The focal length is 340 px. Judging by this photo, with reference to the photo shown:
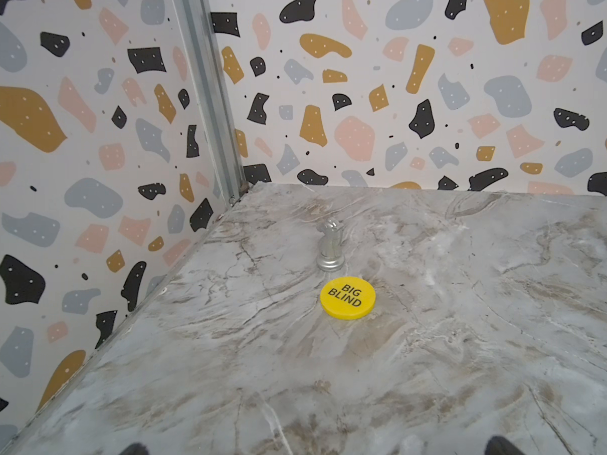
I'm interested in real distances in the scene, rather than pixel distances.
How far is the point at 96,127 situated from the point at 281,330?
0.271m

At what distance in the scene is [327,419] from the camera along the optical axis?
0.211 m

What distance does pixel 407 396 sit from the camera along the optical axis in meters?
0.217

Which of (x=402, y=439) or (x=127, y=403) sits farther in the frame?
(x=127, y=403)

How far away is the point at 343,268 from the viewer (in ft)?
1.127

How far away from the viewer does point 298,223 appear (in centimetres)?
43.1

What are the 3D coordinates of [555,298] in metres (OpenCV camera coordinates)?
(0.216, 0.058, 0.275)

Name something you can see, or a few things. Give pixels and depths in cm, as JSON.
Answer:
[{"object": "yellow round chip", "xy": [347, 298], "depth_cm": 29.7}, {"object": "metal strip", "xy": [205, 73], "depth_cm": 49.2}]

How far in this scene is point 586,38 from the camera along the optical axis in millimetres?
377

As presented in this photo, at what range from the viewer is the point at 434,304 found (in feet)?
0.938

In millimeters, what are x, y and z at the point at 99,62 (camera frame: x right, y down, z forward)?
(-204, -152, 367)

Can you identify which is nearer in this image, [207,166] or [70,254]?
[70,254]

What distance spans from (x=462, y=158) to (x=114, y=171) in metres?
0.431

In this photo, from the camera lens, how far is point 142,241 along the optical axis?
416mm

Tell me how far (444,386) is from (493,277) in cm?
13.2

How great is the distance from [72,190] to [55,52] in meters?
0.112

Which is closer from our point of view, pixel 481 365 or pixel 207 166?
pixel 481 365

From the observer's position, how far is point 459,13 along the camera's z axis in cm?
40.1
